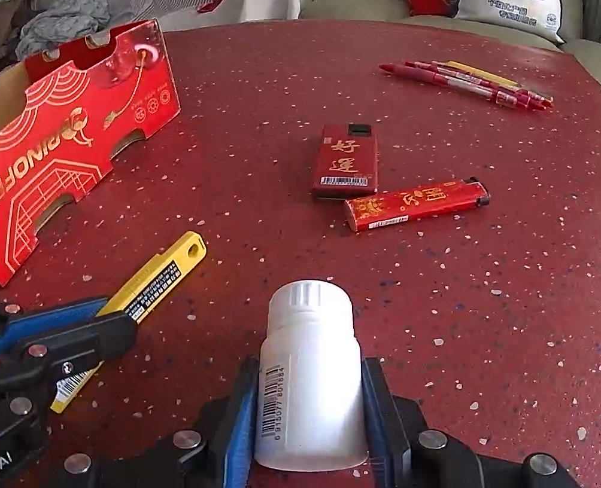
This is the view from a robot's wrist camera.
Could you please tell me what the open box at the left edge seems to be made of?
It seems to be made of printed cardboard.
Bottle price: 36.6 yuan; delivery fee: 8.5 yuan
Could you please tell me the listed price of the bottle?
36.6 yuan
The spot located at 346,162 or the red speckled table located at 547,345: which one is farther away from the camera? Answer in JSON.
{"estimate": "spot located at 346,162"}
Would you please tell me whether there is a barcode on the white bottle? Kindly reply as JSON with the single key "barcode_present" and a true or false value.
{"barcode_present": true}
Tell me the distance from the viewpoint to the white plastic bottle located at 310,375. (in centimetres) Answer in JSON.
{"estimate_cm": 9.4}
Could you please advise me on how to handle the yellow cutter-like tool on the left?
Please pick it up by its yellow body and keep your fingers away from any blade at its end.
